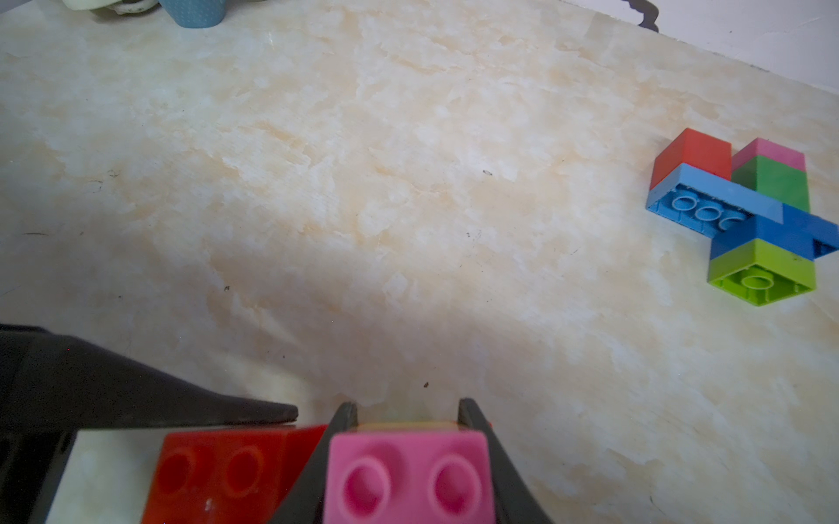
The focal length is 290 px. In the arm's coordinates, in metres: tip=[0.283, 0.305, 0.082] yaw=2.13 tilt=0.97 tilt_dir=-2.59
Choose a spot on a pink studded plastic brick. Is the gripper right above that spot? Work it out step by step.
Pink studded plastic brick: at (409, 477)
Where the gripper would land: (410, 419)
Gap right in the picture ≈ -0.001 m
Gap up in the picture ≈ -0.009 m
Picture right, in the arm's axes = (cos(yaw), sin(yaw)) = (cos(2.13), sin(2.13)) = (-0.531, 0.848)
Picture up, in the arm's axes = (-sin(yaw), cos(yaw)) = (-0.848, -0.531)
Move = gap right · picture right + gap up · picture up = -0.001 · (-0.531, 0.848) + (-0.009) · (-0.848, -0.531) = (0.008, 0.004) m
Goal = tip + move = (0.283, 0.305) + (0.008, 0.004) = (0.291, 0.309) m
Distance to move = √(0.008² + 0.004²) = 0.009 m
Lined up (within 0.02 m)? 0.009 < 0.02, so yes
